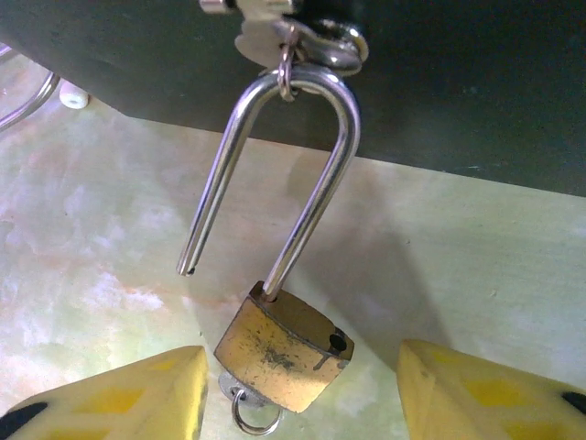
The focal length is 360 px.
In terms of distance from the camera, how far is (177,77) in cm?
9.6

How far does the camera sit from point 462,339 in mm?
91

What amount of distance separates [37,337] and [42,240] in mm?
43

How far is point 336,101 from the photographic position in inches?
2.38

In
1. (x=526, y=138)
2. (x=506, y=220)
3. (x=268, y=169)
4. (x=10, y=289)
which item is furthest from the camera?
(x=10, y=289)

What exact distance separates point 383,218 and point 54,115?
0.17 m

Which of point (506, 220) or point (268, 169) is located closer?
point (506, 220)

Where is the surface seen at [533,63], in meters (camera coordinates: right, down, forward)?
(0.034, -0.023, 0.051)

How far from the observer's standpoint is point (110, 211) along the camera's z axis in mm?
150

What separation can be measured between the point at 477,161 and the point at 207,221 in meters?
0.07

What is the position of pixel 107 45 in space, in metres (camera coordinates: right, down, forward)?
(-0.047, -0.044, 0.089)

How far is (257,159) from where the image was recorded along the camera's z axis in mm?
127

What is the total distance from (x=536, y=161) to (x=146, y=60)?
0.319 ft

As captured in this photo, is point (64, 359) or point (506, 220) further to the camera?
point (64, 359)

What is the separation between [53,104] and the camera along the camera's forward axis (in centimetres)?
18.1

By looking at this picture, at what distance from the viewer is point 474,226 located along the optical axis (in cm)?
9.6

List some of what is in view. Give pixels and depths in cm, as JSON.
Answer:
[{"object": "key", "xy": [236, 393], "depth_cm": 11.0}, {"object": "brass padlock", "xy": [283, 353], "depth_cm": 8.4}]

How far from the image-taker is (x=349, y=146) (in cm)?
6.6
